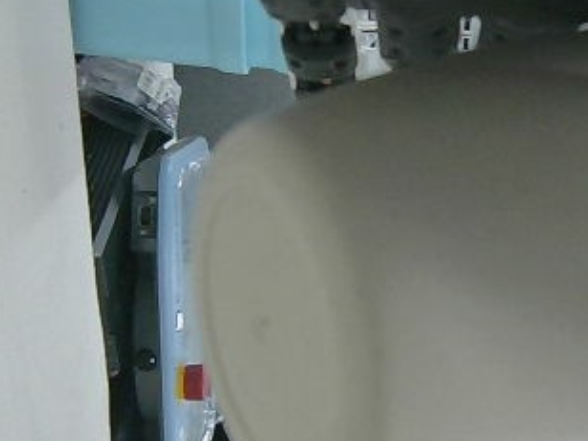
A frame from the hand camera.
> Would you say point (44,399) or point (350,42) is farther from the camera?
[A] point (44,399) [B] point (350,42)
A
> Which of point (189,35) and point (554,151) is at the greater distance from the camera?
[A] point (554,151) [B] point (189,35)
B
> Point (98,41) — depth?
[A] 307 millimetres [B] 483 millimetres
B
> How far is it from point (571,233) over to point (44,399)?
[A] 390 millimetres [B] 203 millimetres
A
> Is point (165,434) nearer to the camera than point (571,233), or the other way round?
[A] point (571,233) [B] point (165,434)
A
